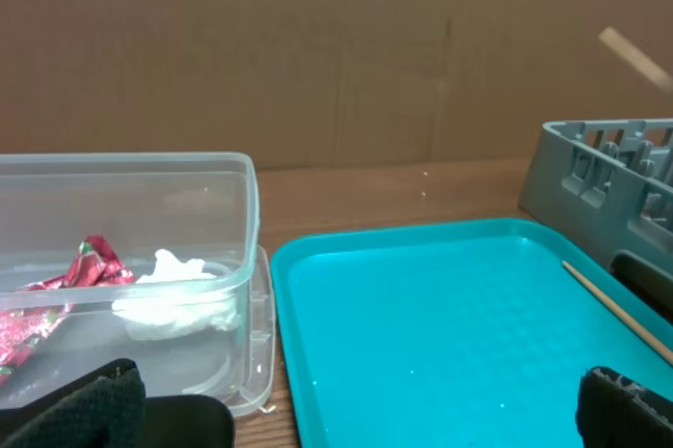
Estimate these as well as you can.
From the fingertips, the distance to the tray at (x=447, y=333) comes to 10.9 inches.
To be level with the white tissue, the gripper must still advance 4.8 inches.
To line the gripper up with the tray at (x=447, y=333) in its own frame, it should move 2.6 inches to the right and 6.4 inches down.
